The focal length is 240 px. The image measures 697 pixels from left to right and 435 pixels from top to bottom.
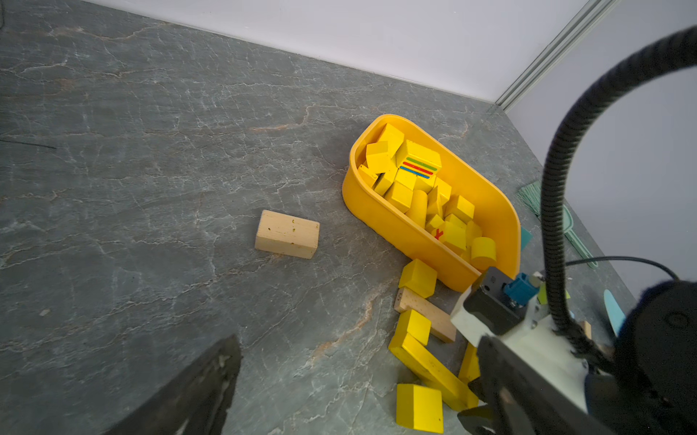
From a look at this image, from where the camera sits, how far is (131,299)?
198mm

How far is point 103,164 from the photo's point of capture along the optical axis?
23.9cm

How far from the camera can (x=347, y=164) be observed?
366 mm

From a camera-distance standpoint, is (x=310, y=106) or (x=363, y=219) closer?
(x=363, y=219)

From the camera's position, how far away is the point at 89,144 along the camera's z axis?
243mm

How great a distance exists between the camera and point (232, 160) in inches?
11.59

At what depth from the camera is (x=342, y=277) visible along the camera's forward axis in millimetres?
276

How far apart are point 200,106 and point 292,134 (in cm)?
11.8

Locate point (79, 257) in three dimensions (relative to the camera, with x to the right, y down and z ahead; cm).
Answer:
(-22.2, 3.3, 19.9)

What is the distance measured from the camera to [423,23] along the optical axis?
503 mm

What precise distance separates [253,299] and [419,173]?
0.856ft

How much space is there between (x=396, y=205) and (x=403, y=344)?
0.512ft

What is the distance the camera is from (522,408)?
7.1 centimetres

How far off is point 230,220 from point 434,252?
0.738ft

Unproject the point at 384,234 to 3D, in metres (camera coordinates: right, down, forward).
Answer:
(0.042, 0.024, 0.311)

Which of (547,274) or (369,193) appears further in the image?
(369,193)

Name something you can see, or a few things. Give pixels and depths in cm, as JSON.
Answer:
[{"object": "tub", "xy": [392, 225], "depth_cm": 28.8}]

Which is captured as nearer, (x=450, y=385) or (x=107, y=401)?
(x=107, y=401)
